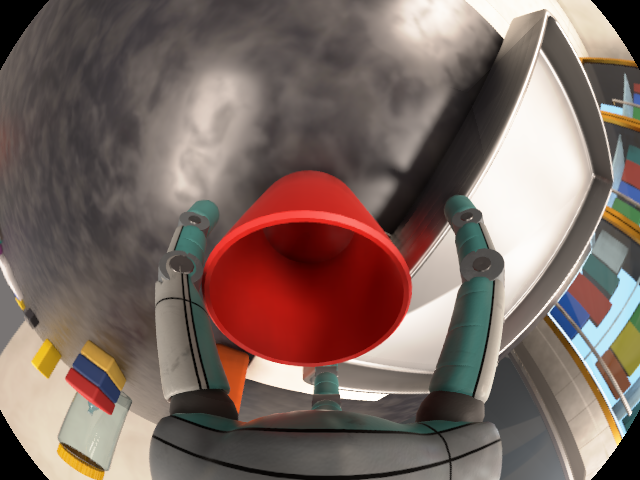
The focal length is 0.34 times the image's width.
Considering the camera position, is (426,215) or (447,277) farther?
(447,277)

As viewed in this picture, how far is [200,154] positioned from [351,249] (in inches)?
5.34

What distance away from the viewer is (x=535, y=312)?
7.55 inches

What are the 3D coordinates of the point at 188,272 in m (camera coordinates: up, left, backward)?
(-0.011, 0.046, -0.067)

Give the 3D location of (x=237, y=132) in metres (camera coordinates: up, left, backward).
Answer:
(0.075, 0.058, -0.133)

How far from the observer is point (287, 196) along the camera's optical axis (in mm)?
80

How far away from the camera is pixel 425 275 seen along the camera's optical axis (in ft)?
0.614

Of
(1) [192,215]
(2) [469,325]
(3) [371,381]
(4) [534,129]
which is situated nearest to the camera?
(2) [469,325]

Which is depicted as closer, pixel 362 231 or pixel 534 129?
pixel 362 231

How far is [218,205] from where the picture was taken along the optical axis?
15.8 centimetres

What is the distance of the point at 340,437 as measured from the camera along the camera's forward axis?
19mm

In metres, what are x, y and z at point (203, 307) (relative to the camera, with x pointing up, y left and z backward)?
(-0.022, 0.038, -0.062)

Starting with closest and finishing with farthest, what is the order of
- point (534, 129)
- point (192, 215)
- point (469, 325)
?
1. point (469, 325)
2. point (192, 215)
3. point (534, 129)

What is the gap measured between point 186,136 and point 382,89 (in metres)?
0.146

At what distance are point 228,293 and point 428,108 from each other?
0.177 m

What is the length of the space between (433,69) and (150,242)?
289 mm

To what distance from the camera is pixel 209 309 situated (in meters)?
0.080

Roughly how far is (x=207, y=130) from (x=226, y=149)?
0.86 inches

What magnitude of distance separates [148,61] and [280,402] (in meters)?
0.531

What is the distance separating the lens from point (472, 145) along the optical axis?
0.364 feet

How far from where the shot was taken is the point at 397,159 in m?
0.146

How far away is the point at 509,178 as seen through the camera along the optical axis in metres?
0.142

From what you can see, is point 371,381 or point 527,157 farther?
point 371,381
